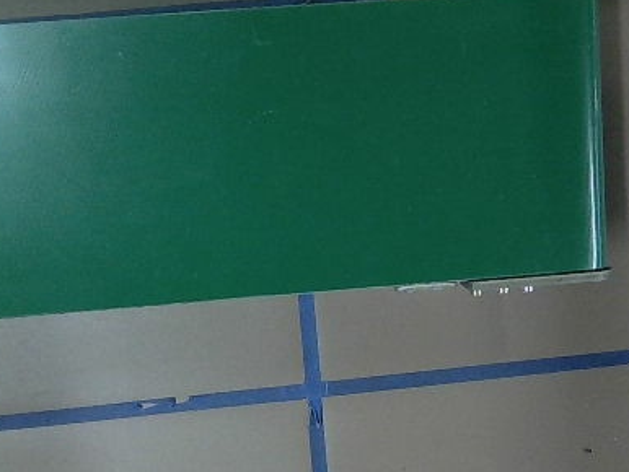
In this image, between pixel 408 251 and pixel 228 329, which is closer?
pixel 408 251

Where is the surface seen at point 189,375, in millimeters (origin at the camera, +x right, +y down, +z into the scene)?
(-79, 88, 480)

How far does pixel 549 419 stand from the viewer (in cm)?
48.8

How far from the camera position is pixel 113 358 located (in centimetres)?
47.8

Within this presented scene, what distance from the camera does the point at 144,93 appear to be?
39.6cm

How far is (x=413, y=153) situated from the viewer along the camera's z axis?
401 mm

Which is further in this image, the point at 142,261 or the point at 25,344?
the point at 25,344

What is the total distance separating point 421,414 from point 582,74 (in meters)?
0.23

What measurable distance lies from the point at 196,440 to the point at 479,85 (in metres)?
0.28

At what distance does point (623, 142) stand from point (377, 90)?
0.585 feet

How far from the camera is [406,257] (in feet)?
1.32

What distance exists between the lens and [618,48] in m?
0.47

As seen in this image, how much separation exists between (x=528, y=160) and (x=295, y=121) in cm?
12.5

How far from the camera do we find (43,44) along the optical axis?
393 mm

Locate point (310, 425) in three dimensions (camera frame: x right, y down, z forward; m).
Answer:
(-0.003, 0.122, 0.484)

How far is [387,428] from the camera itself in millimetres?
486

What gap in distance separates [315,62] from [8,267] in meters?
0.19

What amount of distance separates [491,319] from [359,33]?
201 millimetres

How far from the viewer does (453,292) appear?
47.9 cm

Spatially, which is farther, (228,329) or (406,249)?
(228,329)

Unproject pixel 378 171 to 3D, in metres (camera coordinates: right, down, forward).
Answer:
(0.034, -0.034, 0.401)
